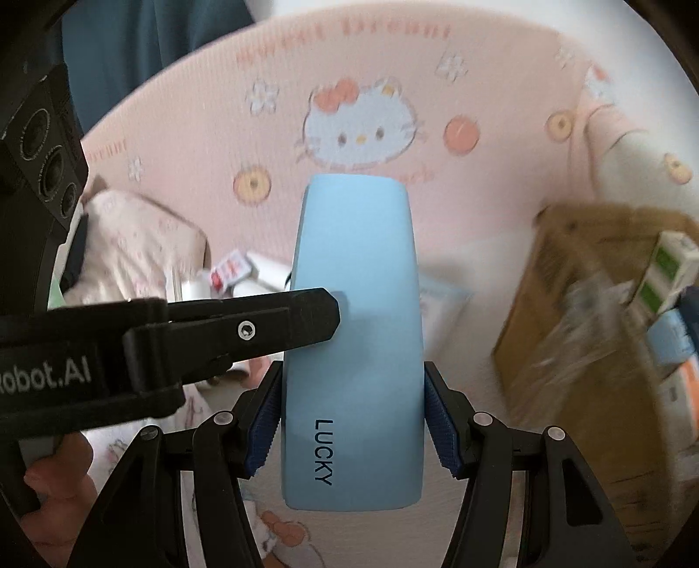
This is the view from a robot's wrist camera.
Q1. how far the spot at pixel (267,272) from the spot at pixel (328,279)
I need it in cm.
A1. 27.5

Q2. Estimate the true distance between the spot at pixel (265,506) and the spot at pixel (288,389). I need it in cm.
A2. 22.1

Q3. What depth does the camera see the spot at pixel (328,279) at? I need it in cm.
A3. 11.8

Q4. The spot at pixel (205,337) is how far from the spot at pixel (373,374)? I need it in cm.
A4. 6.5

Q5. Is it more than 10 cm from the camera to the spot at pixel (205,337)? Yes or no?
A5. no

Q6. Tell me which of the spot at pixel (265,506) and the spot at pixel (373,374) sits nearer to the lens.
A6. spot at pixel (373,374)

